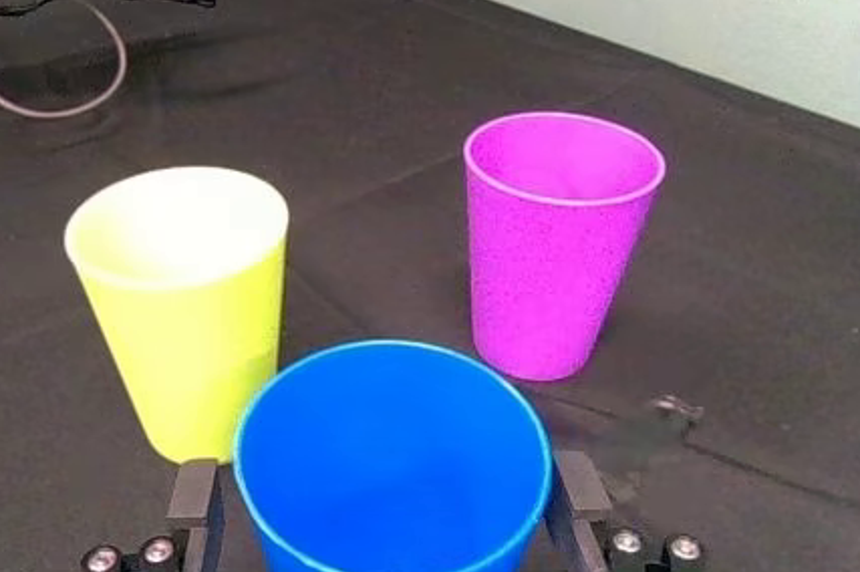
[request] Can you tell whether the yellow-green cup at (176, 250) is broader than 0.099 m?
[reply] No
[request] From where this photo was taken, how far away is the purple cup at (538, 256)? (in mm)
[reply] 253 mm
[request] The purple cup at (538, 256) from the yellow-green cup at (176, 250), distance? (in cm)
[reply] 11.6 cm
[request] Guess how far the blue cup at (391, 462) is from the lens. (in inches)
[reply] 8.1 in
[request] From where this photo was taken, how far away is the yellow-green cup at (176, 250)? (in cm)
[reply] 25.6 cm
